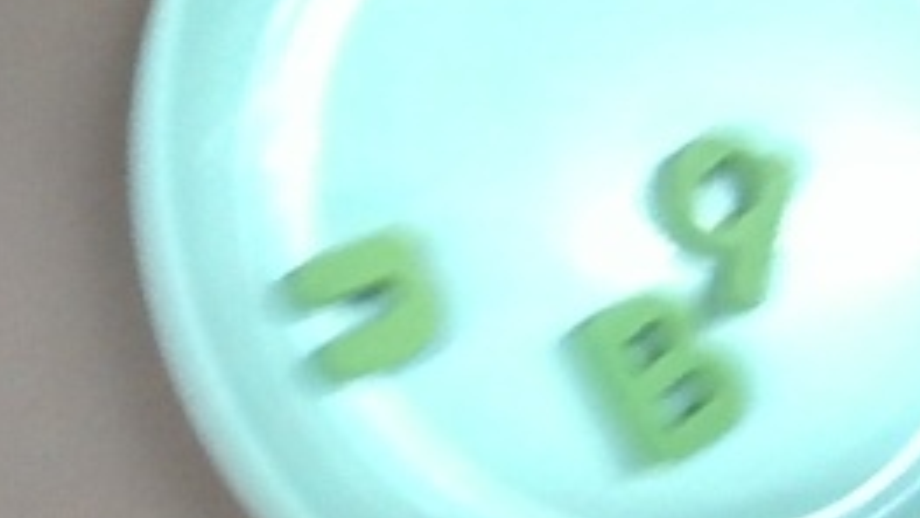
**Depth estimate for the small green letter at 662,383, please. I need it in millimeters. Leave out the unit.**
248

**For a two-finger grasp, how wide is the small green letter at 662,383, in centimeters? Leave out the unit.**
2.2

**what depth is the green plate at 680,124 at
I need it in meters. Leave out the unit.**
0.262

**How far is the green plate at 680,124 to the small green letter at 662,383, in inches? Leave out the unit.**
2.0

